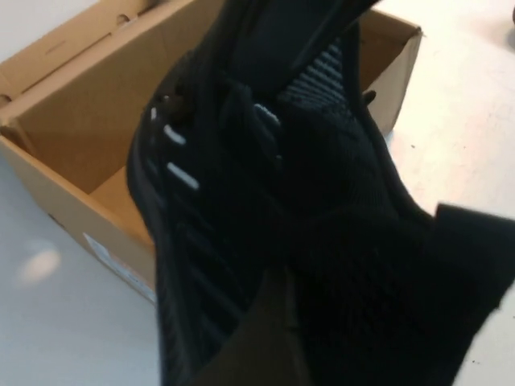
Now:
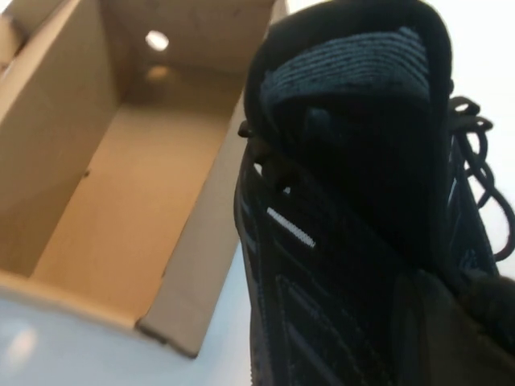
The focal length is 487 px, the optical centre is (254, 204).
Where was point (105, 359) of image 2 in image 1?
[114, 311]
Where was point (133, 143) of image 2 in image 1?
hidden
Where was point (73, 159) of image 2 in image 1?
hidden
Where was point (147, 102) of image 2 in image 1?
hidden
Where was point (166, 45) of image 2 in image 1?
hidden
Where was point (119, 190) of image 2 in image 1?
hidden
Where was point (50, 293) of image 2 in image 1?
[102, 212]
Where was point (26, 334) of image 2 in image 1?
[48, 257]
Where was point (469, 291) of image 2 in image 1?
on the gripper
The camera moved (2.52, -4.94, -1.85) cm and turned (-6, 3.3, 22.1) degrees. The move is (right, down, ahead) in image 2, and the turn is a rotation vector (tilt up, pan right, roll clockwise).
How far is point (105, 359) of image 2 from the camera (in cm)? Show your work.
Match in image 1: (114, 311)
Lens distortion: small
With the camera's turn undone = (114, 311) rotated by (6, -3.3, -22.1) degrees = (128, 310)
Disparity in y = 310 - 359 = -49 px
Pixels from centre = 310 - 204 = 106 px
Depth = (focal length * move down - pixels from centre * move ahead) / disparity = (487 * (-4.94) - 106 * (-1.85)) / (-49) = (-2405.78 - (-196.1)) / (-49) = -2209.68 / (-49) = 45.1 cm
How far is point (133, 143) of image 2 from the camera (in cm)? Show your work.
Match in image 1: hidden, so can't triangulate
Estimated depth ≈ 56.1 cm
